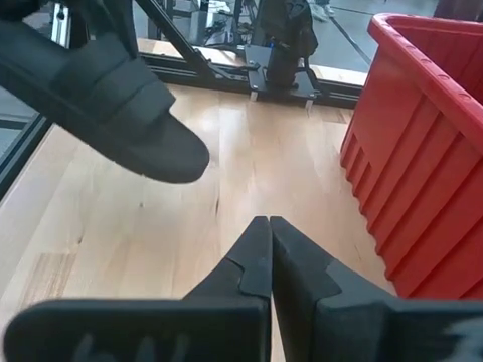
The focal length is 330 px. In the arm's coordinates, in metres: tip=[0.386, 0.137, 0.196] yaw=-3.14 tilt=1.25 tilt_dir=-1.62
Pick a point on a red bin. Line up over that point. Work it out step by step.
Red bin: at (453, 146)
Going straight down, the gripper lands: below the picture
Offset right in the picture ≈ 0.168 m
Offset up in the picture ≈ 0.150 m
Picture right, in the arm's axes = (cos(yaw), sin(yaw)) = (cos(-3.14), sin(-3.14)) = (-1.000, -0.002)
Picture up, in the arm's axes = (-sin(yaw), cos(yaw)) = (0.002, -1.000)
Move = offset right × picture right + offset up × picture up = 0.168 × (-1.000, -0.002) + 0.150 × (0.002, -1.000) = (-0.168, -0.150) m
New position = tip + move = (0.386, 0.137) + (-0.168, -0.150) = (0.218, -0.013) m
Length of the move = √((-0.168)² + (-0.150)²) = 0.225 m
Lined up to begin with (within 0.02 m)? 0.225 ≥ 0.02, so no
